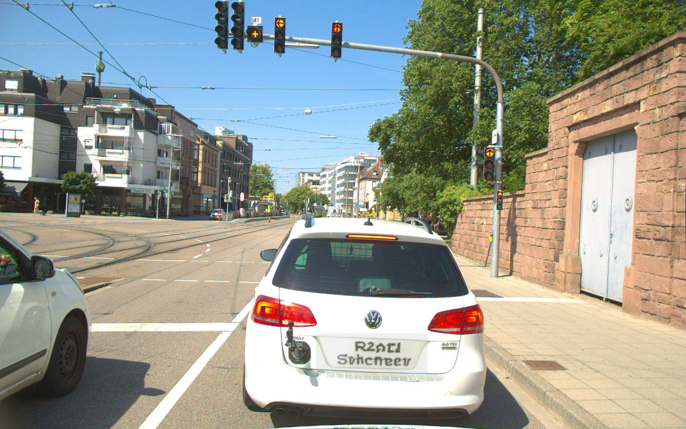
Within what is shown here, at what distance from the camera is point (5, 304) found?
3704 mm

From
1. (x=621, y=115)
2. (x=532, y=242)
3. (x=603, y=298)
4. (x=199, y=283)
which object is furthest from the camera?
(x=532, y=242)

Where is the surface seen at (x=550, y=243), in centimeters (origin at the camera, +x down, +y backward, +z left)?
(67, -1250, -436)

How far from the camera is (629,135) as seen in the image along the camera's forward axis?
9.89 metres

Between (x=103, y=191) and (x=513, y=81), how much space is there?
196 ft

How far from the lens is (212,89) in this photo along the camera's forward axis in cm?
2070

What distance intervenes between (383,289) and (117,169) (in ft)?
254

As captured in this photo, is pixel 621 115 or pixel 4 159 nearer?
pixel 621 115

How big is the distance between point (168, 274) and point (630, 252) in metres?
9.45

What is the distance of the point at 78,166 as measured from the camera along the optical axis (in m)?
69.7

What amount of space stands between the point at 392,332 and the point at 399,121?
22.9 meters

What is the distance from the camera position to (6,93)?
2620 inches

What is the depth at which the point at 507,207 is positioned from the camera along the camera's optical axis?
16026mm

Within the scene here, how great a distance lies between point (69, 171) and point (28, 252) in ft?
238

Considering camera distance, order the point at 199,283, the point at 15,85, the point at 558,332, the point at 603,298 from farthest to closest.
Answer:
the point at 15,85 → the point at 199,283 → the point at 603,298 → the point at 558,332

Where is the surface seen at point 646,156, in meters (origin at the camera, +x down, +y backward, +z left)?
(-0.78, -8.78, -4.53)

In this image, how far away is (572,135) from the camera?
11739 millimetres

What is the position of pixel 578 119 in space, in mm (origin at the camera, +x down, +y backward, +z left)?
(-1700, -11284, -4499)

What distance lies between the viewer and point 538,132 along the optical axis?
20.5 m

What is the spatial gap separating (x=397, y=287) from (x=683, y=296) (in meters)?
5.94

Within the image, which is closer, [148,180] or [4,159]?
[4,159]

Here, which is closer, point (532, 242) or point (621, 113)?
point (621, 113)

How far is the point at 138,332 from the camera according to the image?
23.0 ft
